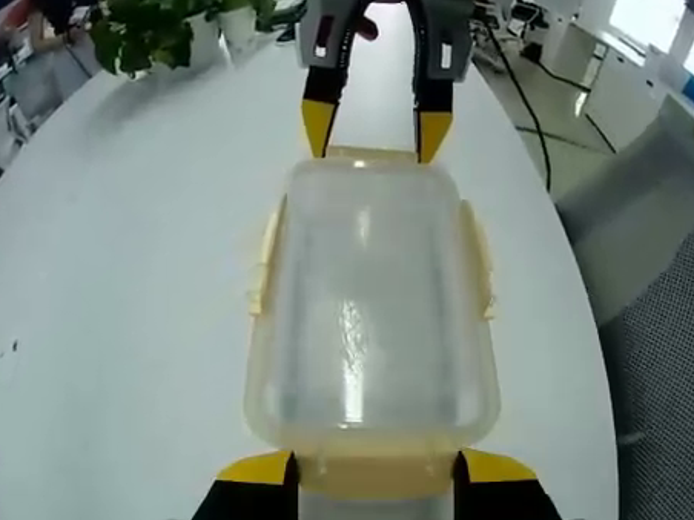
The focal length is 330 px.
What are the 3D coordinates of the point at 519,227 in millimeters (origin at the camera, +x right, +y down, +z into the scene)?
(161, -34, 276)

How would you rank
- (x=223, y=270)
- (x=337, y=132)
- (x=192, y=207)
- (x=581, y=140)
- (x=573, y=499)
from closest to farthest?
(x=573, y=499), (x=223, y=270), (x=192, y=207), (x=337, y=132), (x=581, y=140)

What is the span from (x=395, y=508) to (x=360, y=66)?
0.585 m

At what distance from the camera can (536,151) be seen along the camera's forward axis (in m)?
1.664

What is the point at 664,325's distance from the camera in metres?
0.175

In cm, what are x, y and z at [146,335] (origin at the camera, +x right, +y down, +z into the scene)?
(-16.3, 5.3, 22.0)

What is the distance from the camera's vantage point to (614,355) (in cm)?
21.5

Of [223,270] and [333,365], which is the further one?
[223,270]

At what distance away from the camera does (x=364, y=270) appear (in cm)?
18.1

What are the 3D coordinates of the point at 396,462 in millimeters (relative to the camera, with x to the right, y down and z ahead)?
(16, 70, 96)

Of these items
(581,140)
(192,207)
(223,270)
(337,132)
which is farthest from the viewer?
(581,140)

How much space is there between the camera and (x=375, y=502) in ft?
0.500

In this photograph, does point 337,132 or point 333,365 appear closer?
point 333,365

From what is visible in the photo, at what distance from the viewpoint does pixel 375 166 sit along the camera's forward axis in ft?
0.703

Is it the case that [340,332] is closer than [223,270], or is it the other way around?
[340,332]

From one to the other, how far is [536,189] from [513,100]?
233.9 centimetres

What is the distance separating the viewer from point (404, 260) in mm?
183

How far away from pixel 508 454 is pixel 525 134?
84.14 inches

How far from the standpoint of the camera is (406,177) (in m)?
0.210

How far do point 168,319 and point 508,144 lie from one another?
41.5 cm

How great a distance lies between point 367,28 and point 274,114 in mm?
249

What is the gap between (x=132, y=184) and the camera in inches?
13.01

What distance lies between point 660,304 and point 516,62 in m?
3.704
